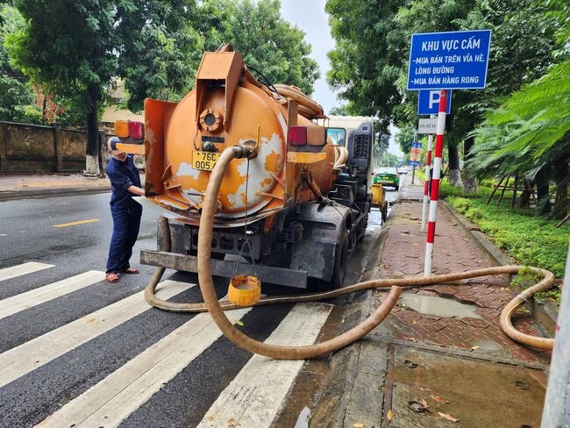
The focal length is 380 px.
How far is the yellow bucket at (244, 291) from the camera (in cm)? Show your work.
Opposite edges: (227, 290), (261, 290)
Physical size ≈ 26.4 cm
Size in pixels = 261 − 227 = 34 px
Distance = focal length × physical size / size in pixels = 380 × 26.4 / 34 = 295.1 cm
